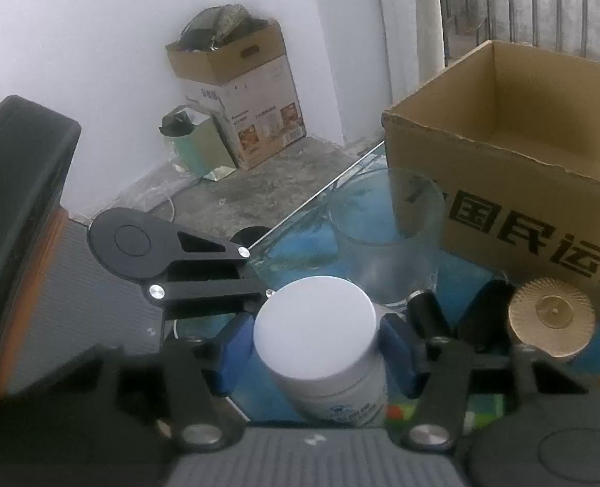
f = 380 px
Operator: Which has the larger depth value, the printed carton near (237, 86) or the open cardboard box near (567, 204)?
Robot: The printed carton.
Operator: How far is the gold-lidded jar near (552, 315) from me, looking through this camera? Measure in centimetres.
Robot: Approx. 18.5 centimetres.
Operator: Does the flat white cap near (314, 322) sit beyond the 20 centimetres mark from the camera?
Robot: No.
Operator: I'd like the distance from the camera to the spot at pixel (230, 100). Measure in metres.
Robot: Approx. 1.232 metres.
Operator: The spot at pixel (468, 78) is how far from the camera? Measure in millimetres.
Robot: Approx. 320 millimetres.
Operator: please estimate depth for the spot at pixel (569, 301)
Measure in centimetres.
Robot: Approx. 18.6 centimetres.
